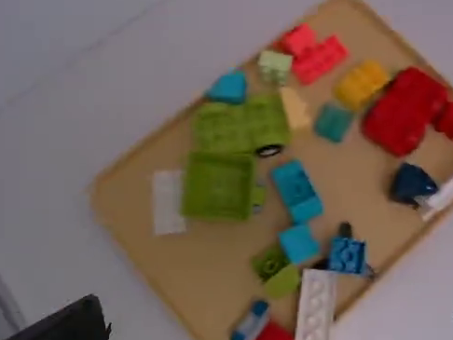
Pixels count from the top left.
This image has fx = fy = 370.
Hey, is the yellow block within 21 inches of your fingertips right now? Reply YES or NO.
YES.
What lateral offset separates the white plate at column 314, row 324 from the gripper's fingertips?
Right by 1.2 inches.
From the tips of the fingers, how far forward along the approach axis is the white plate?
6.7 inches.
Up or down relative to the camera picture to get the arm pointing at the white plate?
Down.
